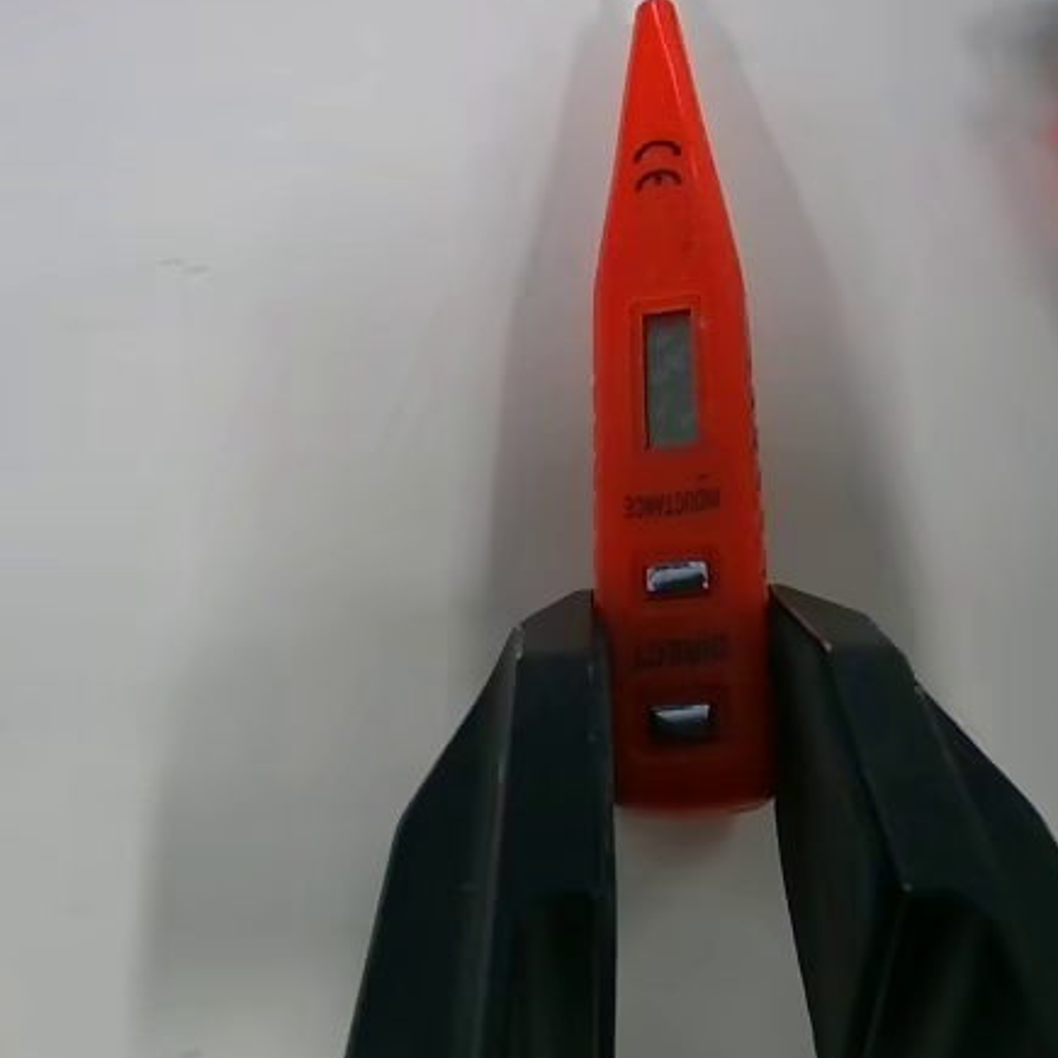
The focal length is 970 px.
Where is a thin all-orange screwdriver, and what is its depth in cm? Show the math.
Position in the image: (670, 400)
Edge pixels: (593, 402), (751, 396)
Span in the image = √((751 − 593)² + (402 − 396)²) = 158 px
Real span ≈ 1.6 cm
Depth = focal length × real span ÷ span in the image = 970 × 1.6 ÷ 158 = 9.8 cm
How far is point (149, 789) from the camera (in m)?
0.102
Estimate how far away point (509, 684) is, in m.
0.076
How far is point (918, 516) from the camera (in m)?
0.108
